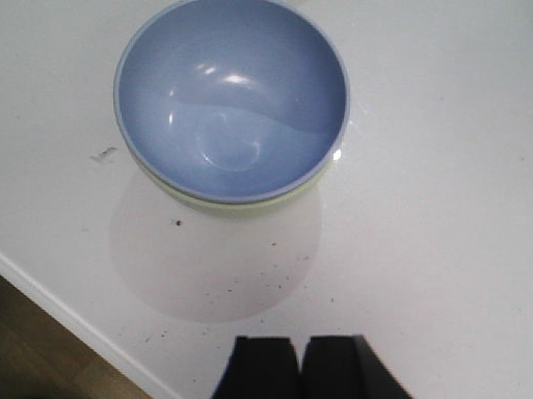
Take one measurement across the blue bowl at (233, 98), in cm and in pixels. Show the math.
Real span: about 13.4 cm
Edges: (114, 102), (347, 102)
Span in the image = 347 - 114 = 233 px
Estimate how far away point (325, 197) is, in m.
0.36
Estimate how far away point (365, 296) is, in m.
0.33
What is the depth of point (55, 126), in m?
0.36
